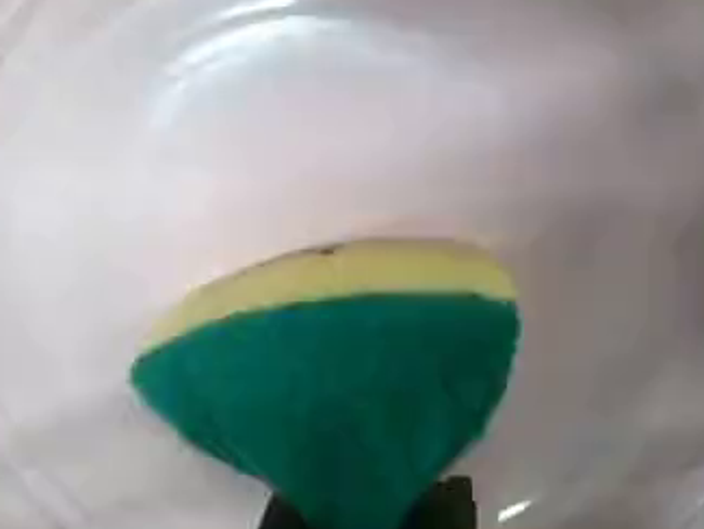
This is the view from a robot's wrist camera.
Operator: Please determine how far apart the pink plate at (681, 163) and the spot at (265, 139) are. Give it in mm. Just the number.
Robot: 74
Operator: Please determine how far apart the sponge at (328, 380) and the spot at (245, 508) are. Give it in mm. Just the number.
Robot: 62
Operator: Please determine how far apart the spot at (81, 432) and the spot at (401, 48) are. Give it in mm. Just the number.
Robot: 107
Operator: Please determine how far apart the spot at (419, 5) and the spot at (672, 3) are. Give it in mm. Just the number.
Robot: 41
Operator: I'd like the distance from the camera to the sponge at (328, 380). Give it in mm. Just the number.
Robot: 139
